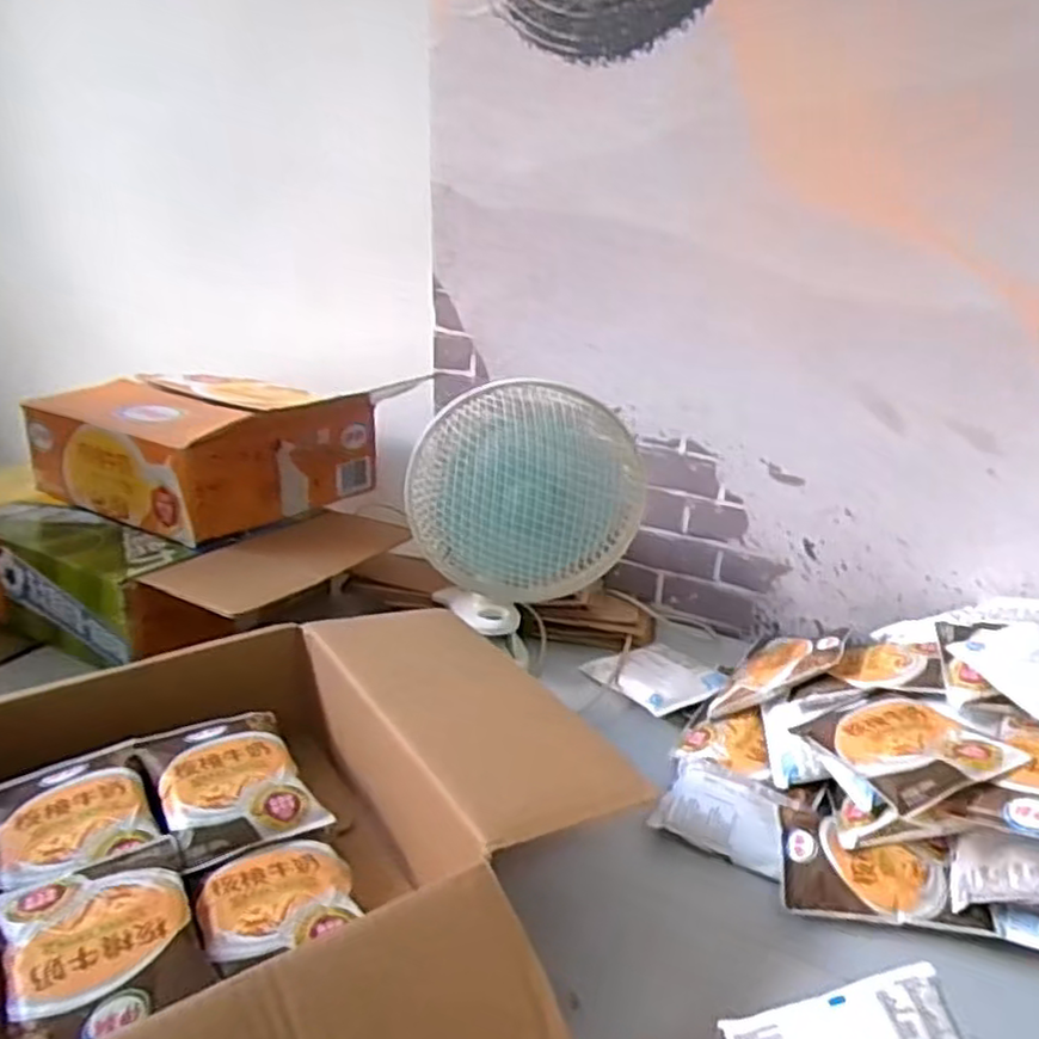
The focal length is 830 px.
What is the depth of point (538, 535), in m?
0.721
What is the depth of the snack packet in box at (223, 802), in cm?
59.3
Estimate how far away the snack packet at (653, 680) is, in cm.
82.8
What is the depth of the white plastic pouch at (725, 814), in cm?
64.1
